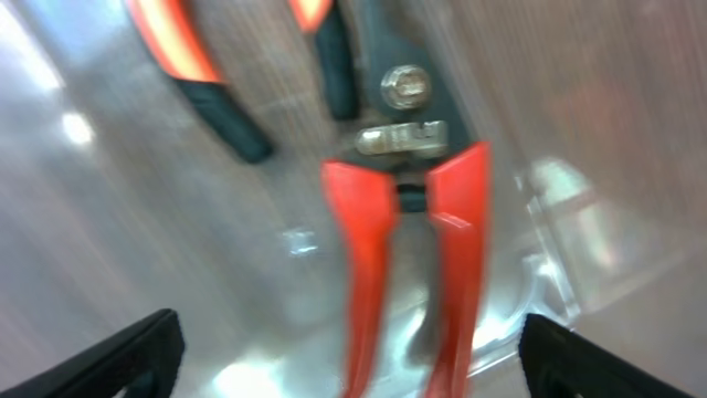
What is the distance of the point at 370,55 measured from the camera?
0.367 feet

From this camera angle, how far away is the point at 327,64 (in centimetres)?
10.9

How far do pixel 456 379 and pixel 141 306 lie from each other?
0.409ft

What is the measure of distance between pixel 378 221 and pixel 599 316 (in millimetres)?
105

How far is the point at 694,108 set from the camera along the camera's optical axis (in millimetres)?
122

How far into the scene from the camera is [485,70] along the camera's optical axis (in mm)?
116

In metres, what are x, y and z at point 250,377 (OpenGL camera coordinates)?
(-0.041, -0.073, -0.144)

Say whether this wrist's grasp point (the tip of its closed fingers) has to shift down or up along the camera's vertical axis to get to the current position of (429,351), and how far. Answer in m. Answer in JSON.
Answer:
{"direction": "down", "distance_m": 0.027}

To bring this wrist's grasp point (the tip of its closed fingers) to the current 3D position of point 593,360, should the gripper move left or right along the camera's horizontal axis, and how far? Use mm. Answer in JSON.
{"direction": "right", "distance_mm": 47}

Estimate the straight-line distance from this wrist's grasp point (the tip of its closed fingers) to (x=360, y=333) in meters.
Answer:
0.04

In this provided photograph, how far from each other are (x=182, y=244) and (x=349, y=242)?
6.0 centimetres

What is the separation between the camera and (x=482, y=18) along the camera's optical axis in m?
0.11

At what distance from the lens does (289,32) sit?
0.11 metres

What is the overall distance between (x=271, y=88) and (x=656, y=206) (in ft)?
0.47

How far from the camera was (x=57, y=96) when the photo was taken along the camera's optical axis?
0.371ft

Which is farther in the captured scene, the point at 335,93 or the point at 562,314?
the point at 562,314

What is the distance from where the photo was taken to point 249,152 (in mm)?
114

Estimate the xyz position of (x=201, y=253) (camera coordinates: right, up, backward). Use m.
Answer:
(-0.054, -0.020, -0.129)

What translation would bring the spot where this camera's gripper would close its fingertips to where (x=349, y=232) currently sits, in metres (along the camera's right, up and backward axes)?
(0.000, 0.024, -0.021)

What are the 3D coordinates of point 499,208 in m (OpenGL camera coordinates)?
(0.054, -0.004, -0.129)

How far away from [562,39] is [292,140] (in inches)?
3.69

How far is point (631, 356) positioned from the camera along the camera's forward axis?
5.88 inches

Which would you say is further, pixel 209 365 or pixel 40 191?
pixel 209 365

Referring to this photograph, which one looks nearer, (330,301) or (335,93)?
(335,93)

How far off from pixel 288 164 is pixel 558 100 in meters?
0.09
